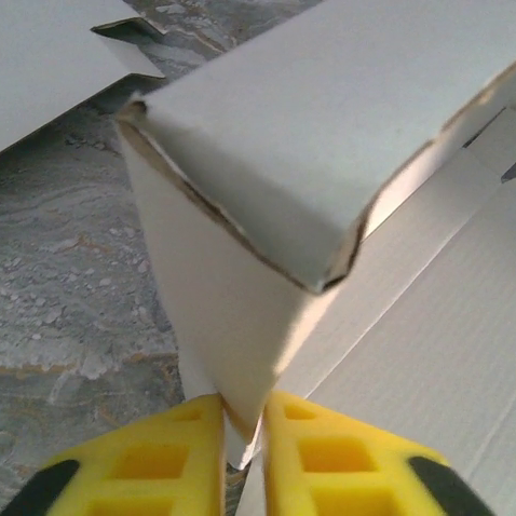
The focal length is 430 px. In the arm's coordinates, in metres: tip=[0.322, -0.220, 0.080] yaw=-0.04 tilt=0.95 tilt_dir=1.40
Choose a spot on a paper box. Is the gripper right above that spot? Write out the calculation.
Paper box: pixel (316, 127)
Spot straight below the gripper: (241, 416)
Offset right in the image ≈ -0.001 m
Offset up in the image ≈ 0.026 m
Image right, in the arm's axes = (cos(yaw), sin(yaw)) = (cos(-0.04), sin(-0.04)) = (0.999, -0.040)
Image up, in the arm's axes = (-sin(yaw), cos(yaw)) = (0.040, 0.999)
Move = offset right × image right + offset up × image up = -0.001 × (0.999, -0.040) + 0.026 × (0.040, 0.999) = (0.000, 0.026) m
Goal = tip + move = (0.322, -0.220) + (0.000, 0.026) = (0.322, -0.194) m
Distance to move = √(0.000² + 0.026²) = 0.026 m
Lined up (within 0.02 m)? 0.026 ≥ 0.02, so no
